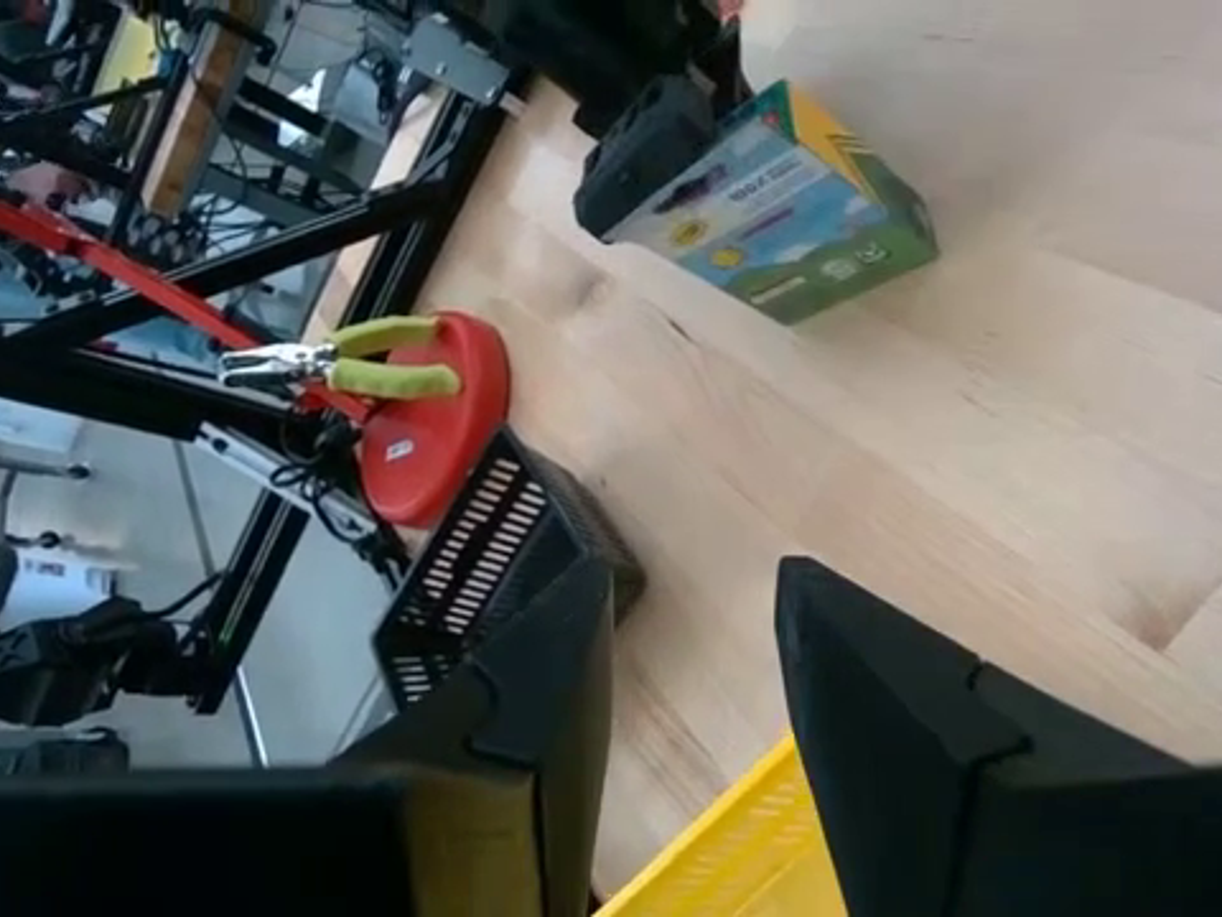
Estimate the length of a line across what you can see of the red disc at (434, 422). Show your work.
Physical size ≈ 13.9 cm
Endpoints: (399, 522), (471, 318)
Size in the image = √((471 − 399)² + (522 − 318)²) = 216 px
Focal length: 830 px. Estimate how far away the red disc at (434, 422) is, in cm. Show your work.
Depth = focal length × physical size / size in the image = 830 × 13.9 / 216 = 53.4 cm
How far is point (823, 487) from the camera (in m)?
0.334
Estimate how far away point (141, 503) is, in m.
4.175
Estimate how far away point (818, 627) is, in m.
0.088
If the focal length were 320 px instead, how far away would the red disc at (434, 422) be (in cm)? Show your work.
Depth = focal length × physical size / size in the image = 320 × 13.9 / 216 = 20.6 cm
